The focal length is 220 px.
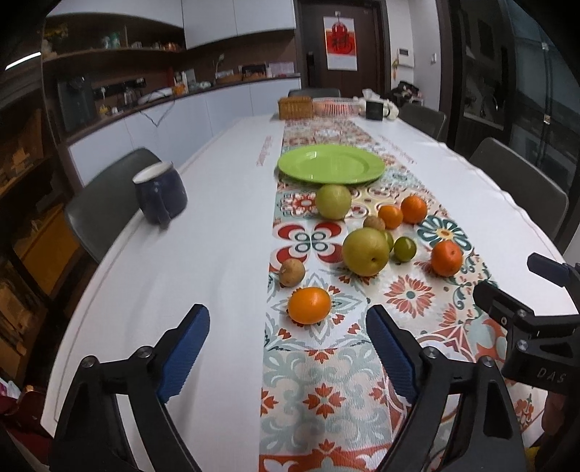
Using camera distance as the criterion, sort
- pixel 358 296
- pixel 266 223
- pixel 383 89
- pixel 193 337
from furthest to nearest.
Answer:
pixel 383 89, pixel 266 223, pixel 358 296, pixel 193 337

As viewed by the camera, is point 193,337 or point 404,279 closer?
point 193,337

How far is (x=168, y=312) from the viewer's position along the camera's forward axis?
0.689 ft

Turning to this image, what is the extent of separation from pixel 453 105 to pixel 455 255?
209.0 centimetres

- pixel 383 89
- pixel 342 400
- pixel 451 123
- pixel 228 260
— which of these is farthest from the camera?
pixel 383 89

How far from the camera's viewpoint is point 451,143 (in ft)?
4.934

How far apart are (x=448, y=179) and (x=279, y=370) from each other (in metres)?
0.508

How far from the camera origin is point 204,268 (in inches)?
10.08

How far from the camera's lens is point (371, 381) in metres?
0.146

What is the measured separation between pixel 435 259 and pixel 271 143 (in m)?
0.552

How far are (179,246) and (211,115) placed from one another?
6.592 feet

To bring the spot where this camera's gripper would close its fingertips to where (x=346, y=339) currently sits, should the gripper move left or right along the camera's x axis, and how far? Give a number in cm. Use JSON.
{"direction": "right", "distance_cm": 5.1}

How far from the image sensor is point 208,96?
1.636m

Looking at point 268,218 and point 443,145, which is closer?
point 268,218

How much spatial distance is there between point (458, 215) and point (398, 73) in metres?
2.368

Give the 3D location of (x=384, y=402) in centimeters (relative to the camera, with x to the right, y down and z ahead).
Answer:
(7.5, 12.0, 13.0)

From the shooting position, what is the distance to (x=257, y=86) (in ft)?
5.282

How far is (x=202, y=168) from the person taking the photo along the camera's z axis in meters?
0.521

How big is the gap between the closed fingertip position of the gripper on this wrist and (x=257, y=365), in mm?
77

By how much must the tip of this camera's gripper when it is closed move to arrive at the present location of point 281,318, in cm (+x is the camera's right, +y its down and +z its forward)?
(-0.5, 3.1, 6.9)

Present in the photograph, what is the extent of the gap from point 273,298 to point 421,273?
168mm

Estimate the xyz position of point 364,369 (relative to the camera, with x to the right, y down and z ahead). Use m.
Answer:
(0.063, 0.100, 0.154)

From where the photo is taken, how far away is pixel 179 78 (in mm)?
1275

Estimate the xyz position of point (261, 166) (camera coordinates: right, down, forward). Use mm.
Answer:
(-58, -182, 478)

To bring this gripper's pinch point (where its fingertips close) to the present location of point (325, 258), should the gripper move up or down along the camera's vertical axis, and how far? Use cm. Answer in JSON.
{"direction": "up", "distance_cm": 2.2}

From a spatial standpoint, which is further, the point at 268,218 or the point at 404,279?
the point at 268,218

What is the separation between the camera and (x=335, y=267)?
0.241 metres
